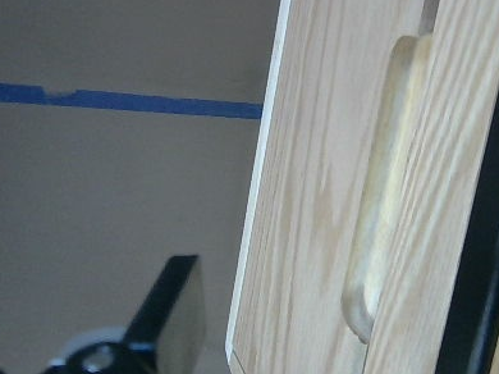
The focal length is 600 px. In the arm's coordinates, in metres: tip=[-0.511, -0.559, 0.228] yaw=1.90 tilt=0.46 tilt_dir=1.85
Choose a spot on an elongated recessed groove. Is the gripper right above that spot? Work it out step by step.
Elongated recessed groove: pixel (381, 187)
Spot straight below the gripper: (197, 116)
Offset right in the picture ≈ 0.042 m
Offset up in the picture ≈ -0.006 m
Picture right, in the arm's axes = (cos(yaw), sin(yaw)) = (cos(1.90), sin(1.90)) = (-0.323, 0.946)
Picture up, in the arm's axes = (-sin(yaw), cos(yaw)) = (-0.946, -0.323)
Move = offset right · picture right + offset up · picture up = 0.042 · (-0.323, 0.946) + (-0.006) · (-0.946, -0.323) = (-0.008, 0.042) m
Goal = tip + move = (-0.511, -0.559) + (-0.008, 0.042) = (-0.519, -0.517) m
Length of the move = √((-0.008)² + 0.042²) = 0.043 m
Lined up (within 0.02 m)? 0.043 ≥ 0.02, so no
